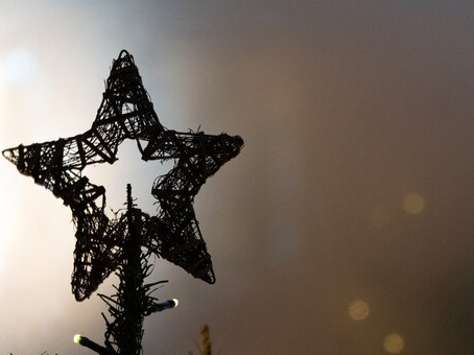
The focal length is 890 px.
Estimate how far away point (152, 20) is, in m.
0.916
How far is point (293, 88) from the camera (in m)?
0.895
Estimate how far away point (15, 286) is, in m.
0.946
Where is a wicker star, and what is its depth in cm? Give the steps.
Position in the image: (166, 188)
Edge pixels: (114, 61), (193, 276)
Span in the image = √((193 - 114)² + (276 - 61)²) = 229 px
Physical span ≈ 18.5 cm
Depth = focal length · physical span / span in the image = 890 · 18.5 / 229 = 71.9 cm
